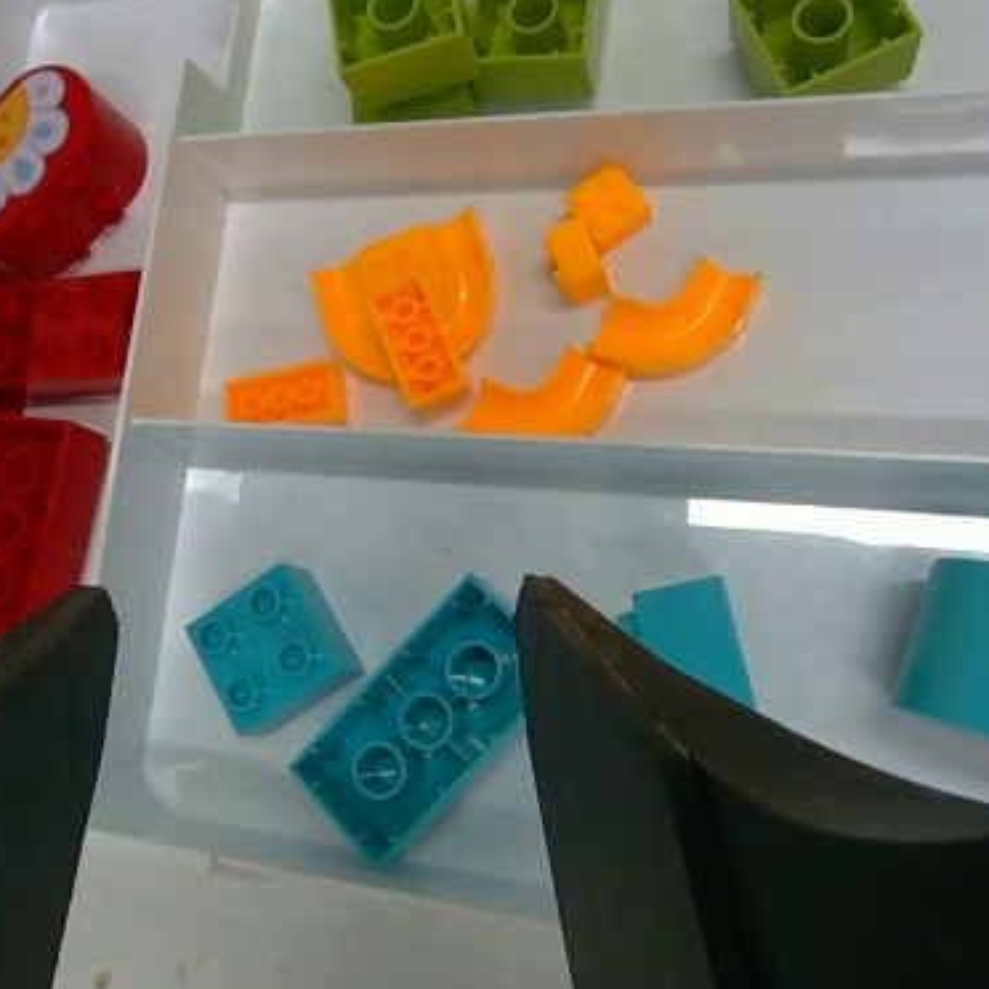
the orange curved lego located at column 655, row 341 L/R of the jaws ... right
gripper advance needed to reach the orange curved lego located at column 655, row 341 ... 4 inches
